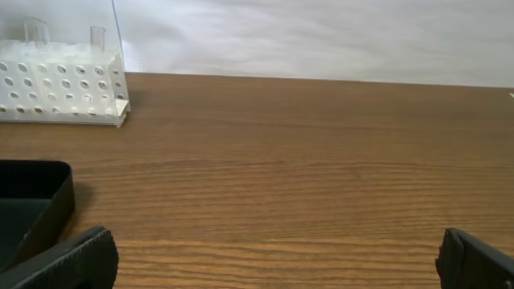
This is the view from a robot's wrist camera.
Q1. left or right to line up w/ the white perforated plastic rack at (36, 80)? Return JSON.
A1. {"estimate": "left"}

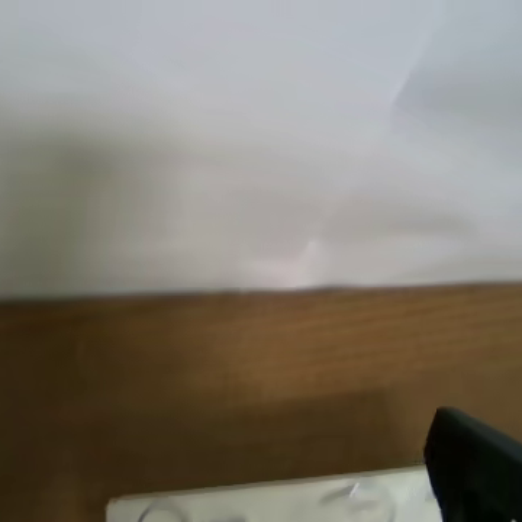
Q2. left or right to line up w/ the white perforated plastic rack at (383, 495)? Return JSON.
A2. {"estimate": "right"}

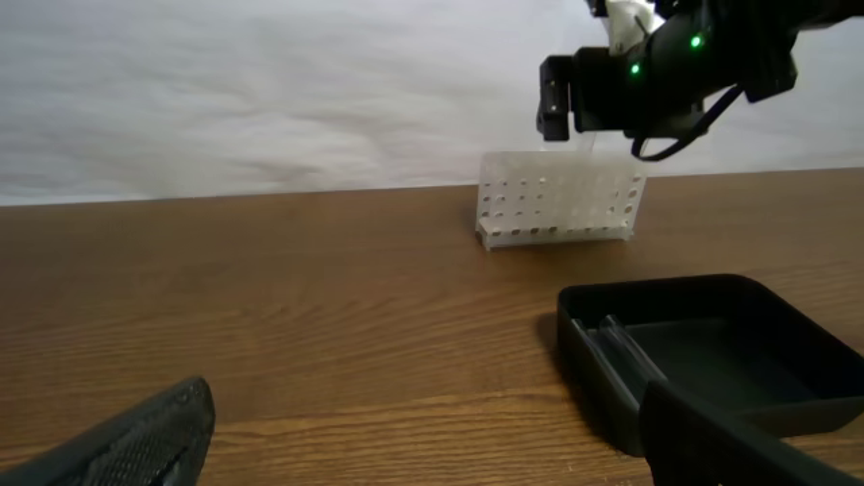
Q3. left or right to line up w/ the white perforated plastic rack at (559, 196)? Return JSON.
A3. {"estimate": "right"}

